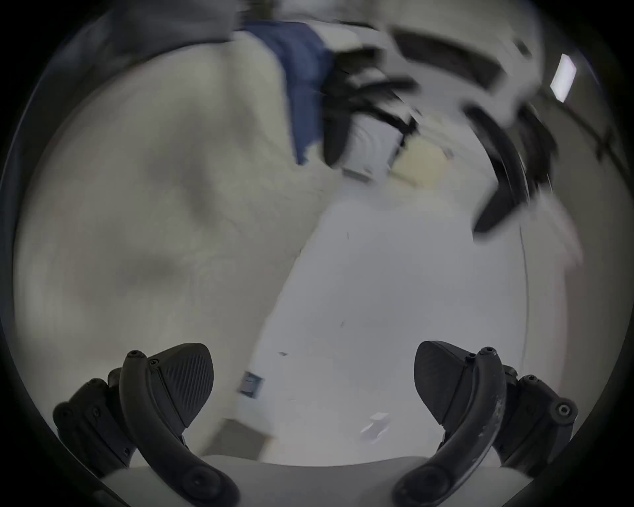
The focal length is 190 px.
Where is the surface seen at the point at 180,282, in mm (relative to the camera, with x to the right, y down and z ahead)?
(-282, 57, 315)

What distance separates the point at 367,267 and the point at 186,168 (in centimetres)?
128.3

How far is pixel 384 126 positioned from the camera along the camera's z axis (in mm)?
1049

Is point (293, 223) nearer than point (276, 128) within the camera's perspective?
No

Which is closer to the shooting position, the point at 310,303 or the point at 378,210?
the point at 310,303

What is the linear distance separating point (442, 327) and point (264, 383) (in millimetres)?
1354

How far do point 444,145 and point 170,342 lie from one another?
2.646m

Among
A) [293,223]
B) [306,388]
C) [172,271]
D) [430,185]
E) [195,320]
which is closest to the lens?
[172,271]

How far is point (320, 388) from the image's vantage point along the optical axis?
3.315ft

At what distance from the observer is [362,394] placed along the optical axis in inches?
39.08

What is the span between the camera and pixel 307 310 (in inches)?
47.78

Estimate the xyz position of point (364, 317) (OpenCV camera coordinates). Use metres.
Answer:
(0.319, 0.430, 1.208)

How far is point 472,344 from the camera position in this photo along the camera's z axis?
109.1cm

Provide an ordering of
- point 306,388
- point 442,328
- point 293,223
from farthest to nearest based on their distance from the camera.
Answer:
point 442,328
point 306,388
point 293,223

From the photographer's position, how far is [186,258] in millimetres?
316

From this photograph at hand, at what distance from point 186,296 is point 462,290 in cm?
183.1

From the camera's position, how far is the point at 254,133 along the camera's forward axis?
0.340 metres

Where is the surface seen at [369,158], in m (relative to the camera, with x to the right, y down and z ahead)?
(0.427, -0.776, 1.357)

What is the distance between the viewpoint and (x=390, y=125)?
1.025 meters

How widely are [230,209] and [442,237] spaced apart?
175.7cm

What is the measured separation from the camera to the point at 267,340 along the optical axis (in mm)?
1122

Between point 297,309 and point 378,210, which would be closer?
point 297,309

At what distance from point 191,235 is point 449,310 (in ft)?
5.484
